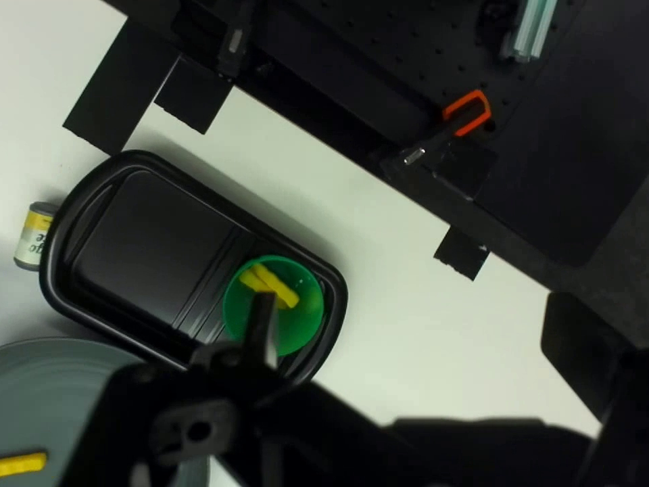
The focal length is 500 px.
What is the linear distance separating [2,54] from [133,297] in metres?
0.23

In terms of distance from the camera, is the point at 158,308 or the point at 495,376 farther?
the point at 495,376

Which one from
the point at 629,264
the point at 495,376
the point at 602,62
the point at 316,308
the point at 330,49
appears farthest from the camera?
the point at 629,264

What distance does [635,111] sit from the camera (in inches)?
18.41

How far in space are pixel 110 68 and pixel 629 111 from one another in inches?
18.39

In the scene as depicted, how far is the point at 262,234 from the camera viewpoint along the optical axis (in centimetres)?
42.7

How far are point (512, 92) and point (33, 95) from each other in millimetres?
411

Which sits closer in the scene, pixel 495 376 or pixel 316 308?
pixel 316 308

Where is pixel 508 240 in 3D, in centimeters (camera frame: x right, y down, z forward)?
(18.8, -0.3, 51.2)

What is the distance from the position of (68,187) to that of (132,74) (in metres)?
0.11

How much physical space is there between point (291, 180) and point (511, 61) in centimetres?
21.9

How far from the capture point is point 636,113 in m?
0.47

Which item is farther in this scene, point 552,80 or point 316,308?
point 552,80

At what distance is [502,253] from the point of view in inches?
20.19

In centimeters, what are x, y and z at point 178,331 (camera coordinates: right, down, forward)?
(-13.4, 8.1, 45.3)

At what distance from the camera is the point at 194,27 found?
1.372ft

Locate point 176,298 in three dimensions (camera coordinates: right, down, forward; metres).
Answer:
(-0.135, 0.050, 0.448)

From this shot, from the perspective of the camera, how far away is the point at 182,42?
1.376 ft

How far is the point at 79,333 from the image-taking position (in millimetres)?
442

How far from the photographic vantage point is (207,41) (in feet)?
1.38

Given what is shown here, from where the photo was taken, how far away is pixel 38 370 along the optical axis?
0.43 metres

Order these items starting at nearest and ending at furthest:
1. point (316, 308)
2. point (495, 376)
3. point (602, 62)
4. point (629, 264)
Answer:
1. point (316, 308)
2. point (602, 62)
3. point (495, 376)
4. point (629, 264)

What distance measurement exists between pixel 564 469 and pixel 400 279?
399mm
